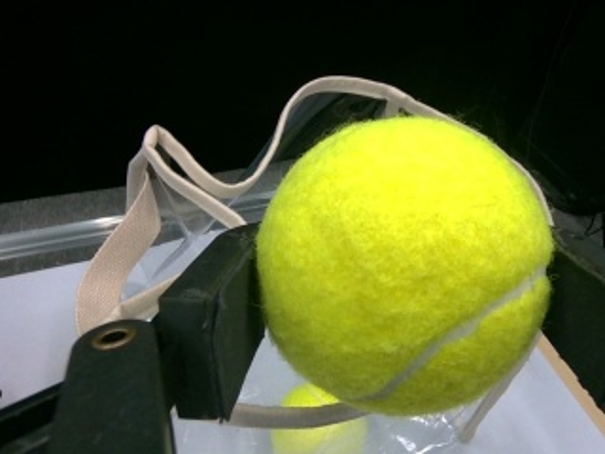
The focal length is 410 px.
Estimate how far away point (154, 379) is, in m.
0.056
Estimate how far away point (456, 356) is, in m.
0.075
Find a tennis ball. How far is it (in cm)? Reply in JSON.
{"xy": [405, 241], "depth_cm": 7.0}
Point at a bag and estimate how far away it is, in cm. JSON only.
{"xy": [186, 205], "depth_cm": 24.4}
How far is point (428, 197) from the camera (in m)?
0.072
